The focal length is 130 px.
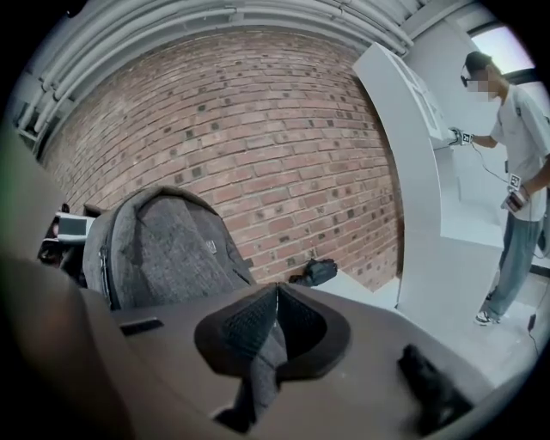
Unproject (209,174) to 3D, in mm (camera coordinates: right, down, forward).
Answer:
(-269, -177, 453)

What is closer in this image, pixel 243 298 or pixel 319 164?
pixel 243 298

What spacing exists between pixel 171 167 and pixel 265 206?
422 mm

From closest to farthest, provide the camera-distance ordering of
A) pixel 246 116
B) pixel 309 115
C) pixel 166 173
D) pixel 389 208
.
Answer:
pixel 166 173, pixel 246 116, pixel 309 115, pixel 389 208

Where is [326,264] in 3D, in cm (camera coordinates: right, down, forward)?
(20.4, 18.5, 51.5)

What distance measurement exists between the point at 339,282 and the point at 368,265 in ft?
1.124

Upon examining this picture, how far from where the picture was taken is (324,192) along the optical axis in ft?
1.844

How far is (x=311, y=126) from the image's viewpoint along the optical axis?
52.2cm

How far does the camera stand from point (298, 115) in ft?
1.653

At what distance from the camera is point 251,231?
50.8 cm

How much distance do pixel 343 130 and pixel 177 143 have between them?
2.578ft

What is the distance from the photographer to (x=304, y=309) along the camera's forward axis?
0.230 ft

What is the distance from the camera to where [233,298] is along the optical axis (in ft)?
0.242

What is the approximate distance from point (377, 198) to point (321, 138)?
46.6cm

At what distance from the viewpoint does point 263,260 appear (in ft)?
1.737

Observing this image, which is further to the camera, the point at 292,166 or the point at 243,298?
the point at 292,166

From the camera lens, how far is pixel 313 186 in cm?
54.7
